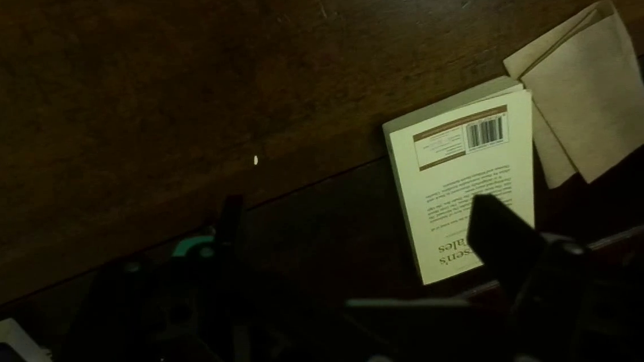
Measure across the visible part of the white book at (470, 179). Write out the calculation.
Real size ≈ 13.2 cm
Edge pixels: (398, 197), (533, 164)
Size in pixels = √((533 − 398)² + (197 − 164)²) = 139 px
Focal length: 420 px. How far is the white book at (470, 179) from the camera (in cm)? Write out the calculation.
Depth = focal length × real size ÷ size in pixels = 420 × 13.2 ÷ 139 = 39.9 cm
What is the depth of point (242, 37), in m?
0.352
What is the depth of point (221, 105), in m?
0.369
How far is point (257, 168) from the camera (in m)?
0.396
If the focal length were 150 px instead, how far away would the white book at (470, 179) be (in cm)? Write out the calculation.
Depth = focal length × real size ÷ size in pixels = 150 × 13.2 ÷ 139 = 14.2 cm
